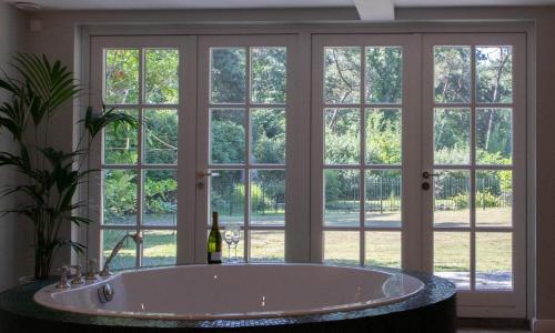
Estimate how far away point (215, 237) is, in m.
4.36
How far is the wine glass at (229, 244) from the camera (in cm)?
447.3
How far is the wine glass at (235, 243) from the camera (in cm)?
449.0
